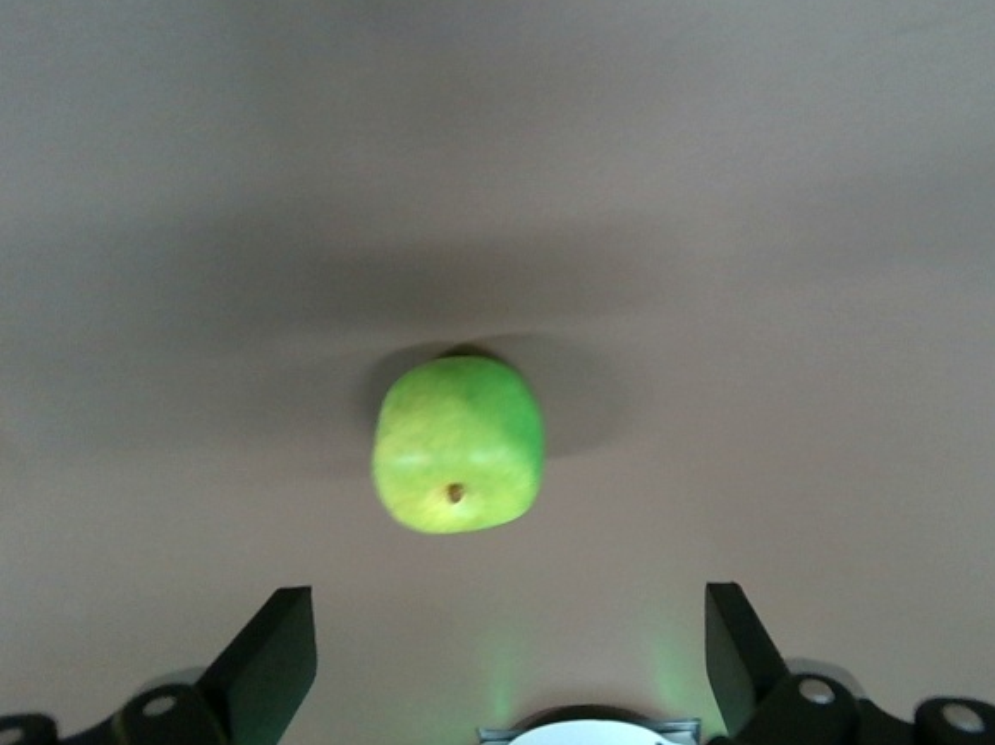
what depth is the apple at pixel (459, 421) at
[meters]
0.276 m

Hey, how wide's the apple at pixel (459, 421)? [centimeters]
7.2 cm

